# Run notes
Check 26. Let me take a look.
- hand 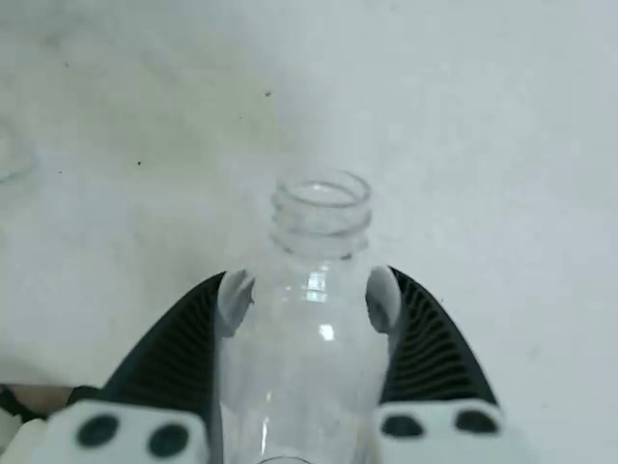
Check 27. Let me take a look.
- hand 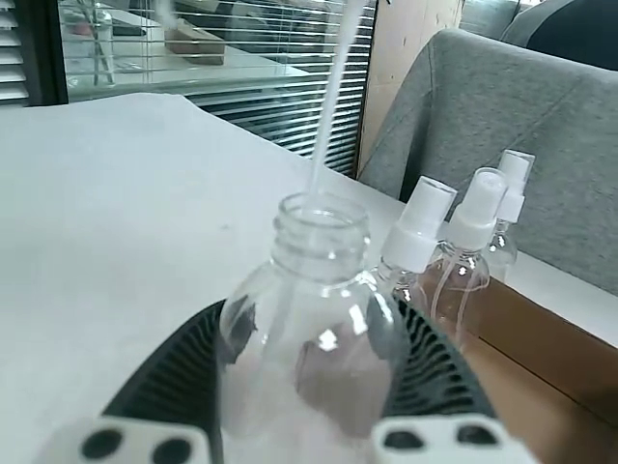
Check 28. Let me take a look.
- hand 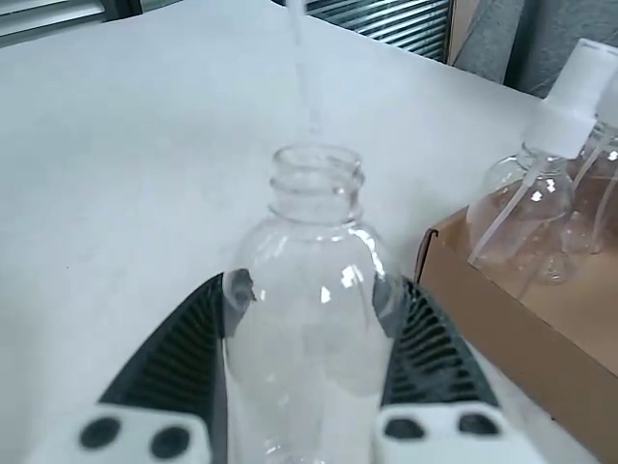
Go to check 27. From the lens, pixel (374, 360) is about 99 mm away.
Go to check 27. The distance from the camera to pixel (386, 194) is 602 mm.
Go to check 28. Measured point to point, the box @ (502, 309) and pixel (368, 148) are 250 mm apart.
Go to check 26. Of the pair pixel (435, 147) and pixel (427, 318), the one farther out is pixel (435, 147).
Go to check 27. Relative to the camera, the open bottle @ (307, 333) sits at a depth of 97 mm.
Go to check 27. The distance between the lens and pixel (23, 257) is 353 mm.
